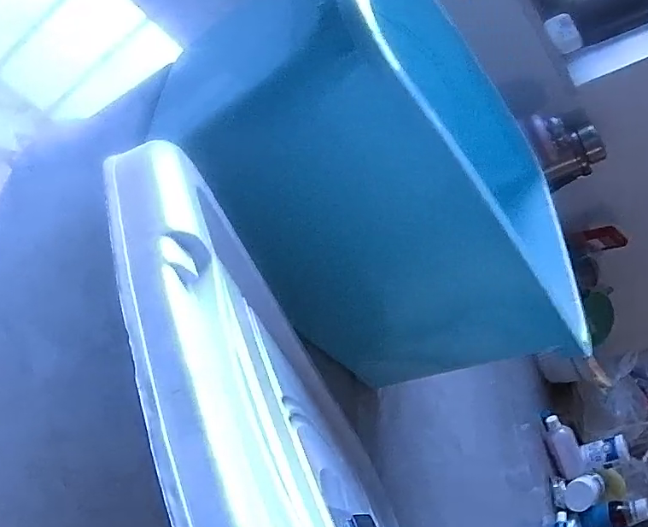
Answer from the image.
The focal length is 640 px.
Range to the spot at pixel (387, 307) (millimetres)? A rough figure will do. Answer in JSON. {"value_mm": 430}
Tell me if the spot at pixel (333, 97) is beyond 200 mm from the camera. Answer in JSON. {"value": true}
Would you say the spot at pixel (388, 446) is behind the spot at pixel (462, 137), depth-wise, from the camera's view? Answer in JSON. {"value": false}
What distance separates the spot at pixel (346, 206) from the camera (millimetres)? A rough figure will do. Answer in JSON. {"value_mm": 361}
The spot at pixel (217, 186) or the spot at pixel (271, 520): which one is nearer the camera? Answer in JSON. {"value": "spot at pixel (271, 520)"}
